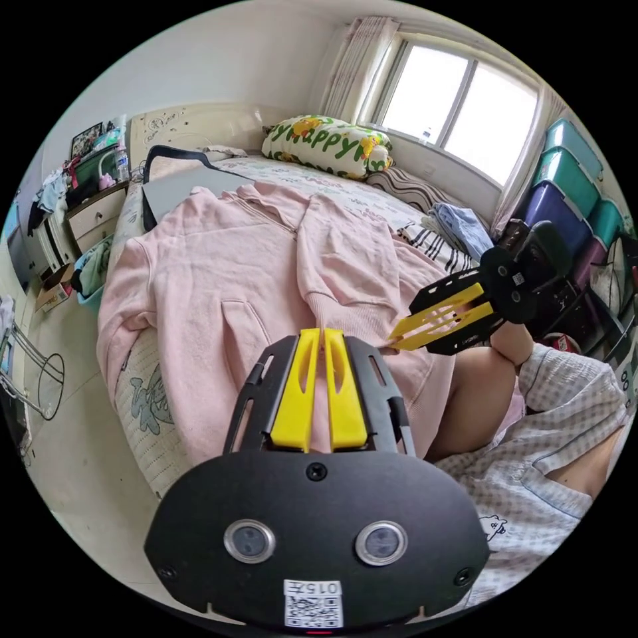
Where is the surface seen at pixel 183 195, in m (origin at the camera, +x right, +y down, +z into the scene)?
(-0.474, -0.442, 0.438)

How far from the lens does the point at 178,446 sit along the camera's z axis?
4.76 inches

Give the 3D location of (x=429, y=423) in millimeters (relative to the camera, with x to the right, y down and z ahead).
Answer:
(140, 128, 197)

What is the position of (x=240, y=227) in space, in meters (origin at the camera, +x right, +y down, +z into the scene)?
(-0.166, -0.197, 0.328)

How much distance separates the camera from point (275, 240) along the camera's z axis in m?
0.32

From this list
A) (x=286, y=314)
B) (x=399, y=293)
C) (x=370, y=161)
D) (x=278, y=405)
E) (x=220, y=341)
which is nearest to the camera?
(x=278, y=405)

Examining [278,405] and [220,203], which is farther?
[220,203]

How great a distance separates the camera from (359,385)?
0.08 m

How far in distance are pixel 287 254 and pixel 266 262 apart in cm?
4.6

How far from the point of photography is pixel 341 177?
1156 millimetres

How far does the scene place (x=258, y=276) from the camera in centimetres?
24.9

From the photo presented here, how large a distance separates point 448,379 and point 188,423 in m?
0.32

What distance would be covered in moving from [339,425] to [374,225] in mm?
537

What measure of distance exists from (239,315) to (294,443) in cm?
16.5

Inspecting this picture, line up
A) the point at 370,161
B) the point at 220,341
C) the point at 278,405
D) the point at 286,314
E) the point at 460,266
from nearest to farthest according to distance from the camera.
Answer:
the point at 278,405, the point at 220,341, the point at 286,314, the point at 460,266, the point at 370,161

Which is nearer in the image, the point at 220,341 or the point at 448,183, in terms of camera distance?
the point at 220,341

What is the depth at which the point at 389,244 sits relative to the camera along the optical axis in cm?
39.4

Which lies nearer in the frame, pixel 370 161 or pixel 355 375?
pixel 355 375

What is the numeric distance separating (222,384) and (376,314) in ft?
0.66

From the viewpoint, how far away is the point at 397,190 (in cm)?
110.4

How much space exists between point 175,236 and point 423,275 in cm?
53.2

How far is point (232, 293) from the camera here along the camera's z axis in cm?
21.3

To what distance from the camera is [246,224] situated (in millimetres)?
340
